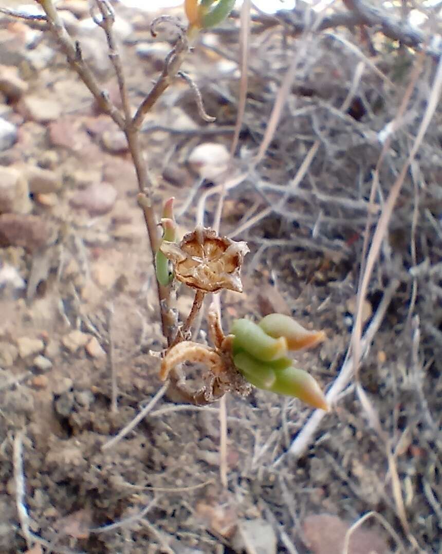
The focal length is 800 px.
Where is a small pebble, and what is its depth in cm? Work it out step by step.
Position in the image: (95, 198)
Endpoints: (70, 203), (116, 195)
Span in pixels = sqrt((116 - 70)^2 + (203 - 195)^2) = 47 px
Actual span: about 1.4 cm
Depth = focal length * actual span / span in pixels = 800 * 1.4 / 47 = 23.8 cm
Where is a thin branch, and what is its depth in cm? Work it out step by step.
Position in the image: (21, 488)
Endpoints: (18, 432), (28, 548)
Span in pixels = sqrt((28 - 18)^2 + (548 - 432)^2) = 116 px
Actual span: about 2.6 cm
Depth = focal length * actual span / span in pixels = 800 * 2.6 / 116 = 17.9 cm
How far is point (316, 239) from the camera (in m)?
0.24
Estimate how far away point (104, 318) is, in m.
0.22
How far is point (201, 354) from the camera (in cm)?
14.5
